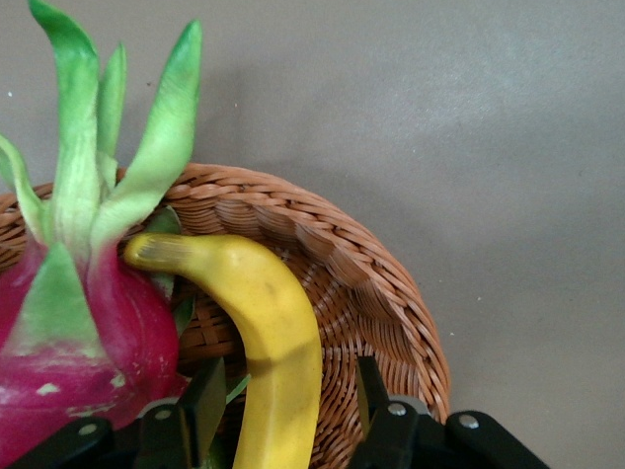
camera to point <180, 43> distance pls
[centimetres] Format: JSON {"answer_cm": 13.1}
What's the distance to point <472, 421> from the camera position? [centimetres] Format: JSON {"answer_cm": 10.3}
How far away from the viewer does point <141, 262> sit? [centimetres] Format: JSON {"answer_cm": 16.1}
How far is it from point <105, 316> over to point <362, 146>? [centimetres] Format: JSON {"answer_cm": 16.5}
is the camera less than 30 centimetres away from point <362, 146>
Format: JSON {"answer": true}
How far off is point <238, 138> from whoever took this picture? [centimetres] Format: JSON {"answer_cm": 23.3}
